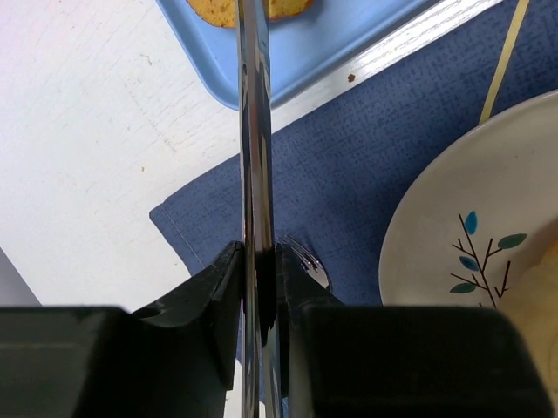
Does the slice near (220, 15) lie on the left-hand or right-hand side of the gripper? Return JSON.
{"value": "left"}

Looking down the gripper's axis, how far ahead of the tips is the slice near (220, 15), in centimetres? Roughly is fine. Return JSON.
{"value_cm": 11}

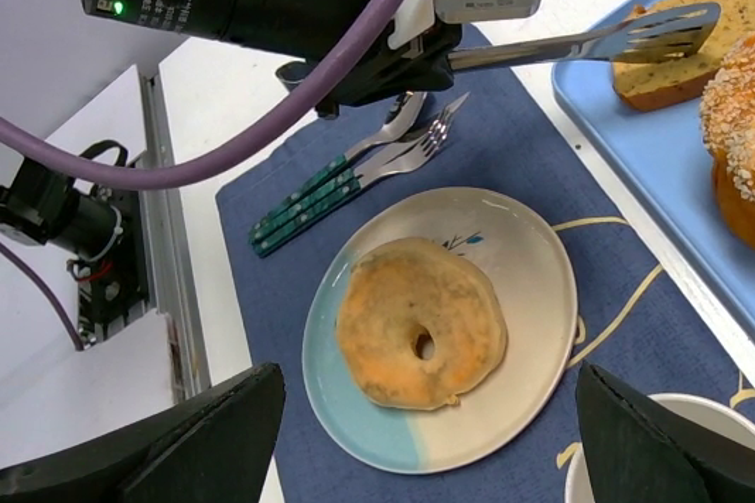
Does the slice near (752, 2) lie on the left-hand or right-hand side of the gripper? Return JSON.
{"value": "right"}

Looking down the gripper's axis, how far ahead of the tips is the slice near (752, 2), in centimetres? Roughly is fine. Return JSON.
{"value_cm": 29}

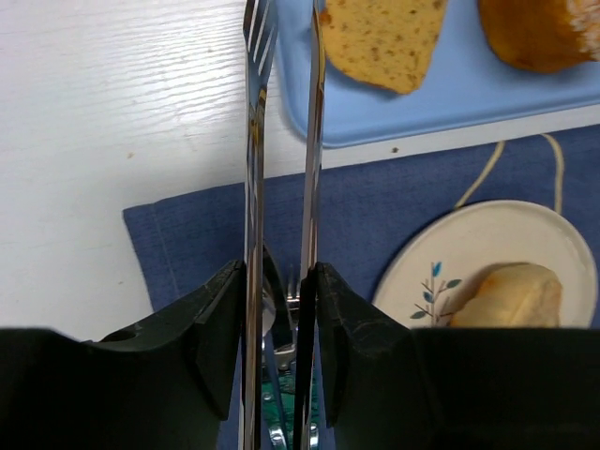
Does the slice near (380, 41) lie on the left-hand or right-hand side of the gripper? Return JSON.
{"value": "right"}

Looking down the gripper's axis, how far ahead of the tips is the slice near (380, 41), in centimetres? Roughly is fine. Return JSON.
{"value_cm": 15}

